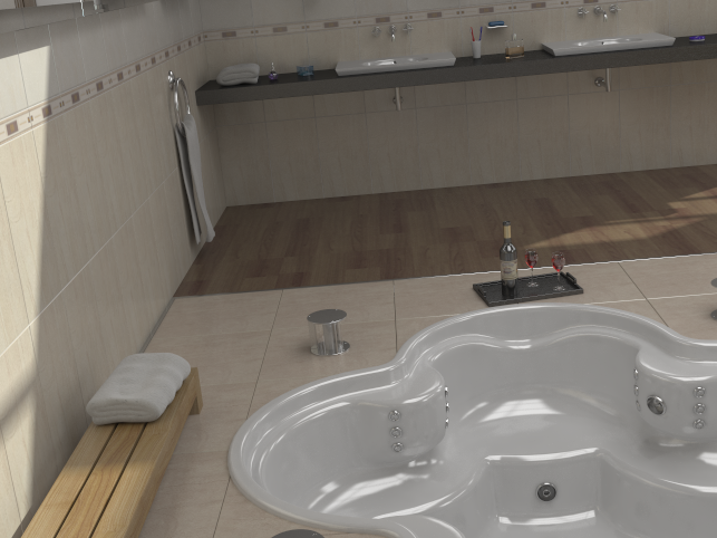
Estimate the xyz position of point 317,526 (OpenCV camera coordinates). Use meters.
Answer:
(-0.11, 0.66, 2.58)

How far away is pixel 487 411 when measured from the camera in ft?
12.8

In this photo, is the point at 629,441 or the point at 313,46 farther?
the point at 313,46

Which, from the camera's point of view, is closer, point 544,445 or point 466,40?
point 544,445

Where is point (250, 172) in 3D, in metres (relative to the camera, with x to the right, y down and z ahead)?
(-0.66, -0.59, 6.04)

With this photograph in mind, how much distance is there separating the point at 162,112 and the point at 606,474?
2.54 m

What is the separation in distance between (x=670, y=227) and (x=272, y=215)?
2243 millimetres

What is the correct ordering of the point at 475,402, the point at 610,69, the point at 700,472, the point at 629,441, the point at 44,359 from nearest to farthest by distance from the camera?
the point at 44,359 < the point at 700,472 < the point at 629,441 < the point at 475,402 < the point at 610,69

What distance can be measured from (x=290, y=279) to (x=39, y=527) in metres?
2.27

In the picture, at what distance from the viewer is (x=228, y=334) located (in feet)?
13.1

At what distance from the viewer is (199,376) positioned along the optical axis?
3605 mm

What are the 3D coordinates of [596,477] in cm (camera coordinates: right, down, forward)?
(87, 76, 364)

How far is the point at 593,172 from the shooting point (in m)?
6.00

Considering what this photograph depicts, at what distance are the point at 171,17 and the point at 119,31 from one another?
103 cm

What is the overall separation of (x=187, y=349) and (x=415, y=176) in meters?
2.54

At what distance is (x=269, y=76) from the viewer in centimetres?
558

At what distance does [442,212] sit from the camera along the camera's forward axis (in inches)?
216

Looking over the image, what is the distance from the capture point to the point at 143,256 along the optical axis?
13.3 feet

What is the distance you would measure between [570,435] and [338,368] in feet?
3.05

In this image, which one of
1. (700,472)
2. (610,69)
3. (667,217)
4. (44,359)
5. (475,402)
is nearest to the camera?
(44,359)

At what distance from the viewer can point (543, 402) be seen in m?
3.93

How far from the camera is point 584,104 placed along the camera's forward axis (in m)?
5.87

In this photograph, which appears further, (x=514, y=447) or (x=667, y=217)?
(x=667, y=217)
